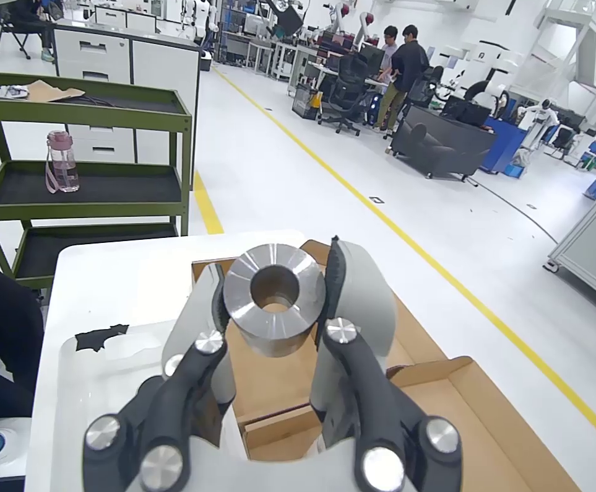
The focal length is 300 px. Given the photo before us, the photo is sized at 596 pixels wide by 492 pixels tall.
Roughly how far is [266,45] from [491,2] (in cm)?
369.2

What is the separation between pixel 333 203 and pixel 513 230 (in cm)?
168.8

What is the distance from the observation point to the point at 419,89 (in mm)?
3417

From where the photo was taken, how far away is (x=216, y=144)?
2.63 metres

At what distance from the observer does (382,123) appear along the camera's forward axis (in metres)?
4.14

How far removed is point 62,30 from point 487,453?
6.815 ft

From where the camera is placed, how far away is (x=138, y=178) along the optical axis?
1213 millimetres

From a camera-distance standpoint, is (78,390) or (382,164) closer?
(78,390)

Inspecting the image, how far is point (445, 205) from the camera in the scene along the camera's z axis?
2675 mm

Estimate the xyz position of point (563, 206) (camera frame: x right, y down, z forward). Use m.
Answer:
(3.153, -0.478, 3.474)

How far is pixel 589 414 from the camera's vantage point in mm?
1219

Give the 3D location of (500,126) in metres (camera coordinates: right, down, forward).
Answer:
(2.295, -1.360, 3.391)

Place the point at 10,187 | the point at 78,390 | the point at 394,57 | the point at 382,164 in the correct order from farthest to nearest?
the point at 394,57 → the point at 382,164 → the point at 10,187 → the point at 78,390

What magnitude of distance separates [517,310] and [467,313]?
38.8 cm

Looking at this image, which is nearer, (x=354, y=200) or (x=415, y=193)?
(x=354, y=200)

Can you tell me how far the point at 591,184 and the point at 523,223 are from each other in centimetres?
247.8

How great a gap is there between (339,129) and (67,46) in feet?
9.82

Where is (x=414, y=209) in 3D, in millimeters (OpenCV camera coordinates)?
(943, -308, 2471)

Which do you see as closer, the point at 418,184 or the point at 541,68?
the point at 418,184

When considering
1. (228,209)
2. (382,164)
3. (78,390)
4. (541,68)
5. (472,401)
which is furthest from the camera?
(541,68)

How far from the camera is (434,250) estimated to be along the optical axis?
203.1 centimetres

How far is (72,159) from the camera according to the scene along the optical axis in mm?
1017

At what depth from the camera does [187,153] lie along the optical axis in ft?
3.22
